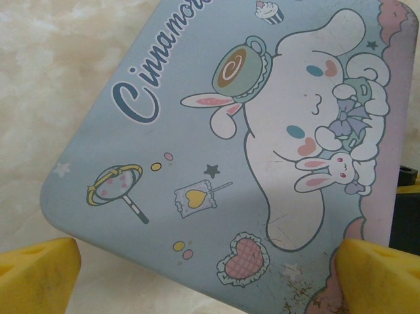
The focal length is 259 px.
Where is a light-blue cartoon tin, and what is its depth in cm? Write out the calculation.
Location: (164, 170)
Endpoints: (60, 157), (399, 157)
Apparent span = 399 - 60 = 339 px
Real span ≈ 14.1 cm
Distance from the camera = focal length · real span / apparent span = 259 · 14.1 / 339 = 10.8 cm
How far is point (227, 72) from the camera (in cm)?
11.7
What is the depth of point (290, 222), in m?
0.10
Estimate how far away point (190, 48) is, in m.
0.12
